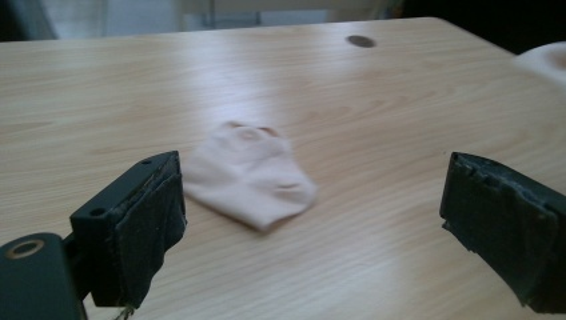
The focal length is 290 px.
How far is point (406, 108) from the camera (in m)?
0.34
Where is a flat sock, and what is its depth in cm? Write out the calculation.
Pixel: (251, 175)
Edge pixels: (198, 147), (311, 203)
Apparent size = sqrt((311 - 198)^2 + (203 - 147)^2) = 126 px
Actual size ≈ 10.8 cm
Distance from the camera = focal length * actual size / apparent size = 290 * 10.8 / 126 = 24.9 cm
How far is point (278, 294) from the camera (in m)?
0.17
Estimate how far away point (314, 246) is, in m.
0.20
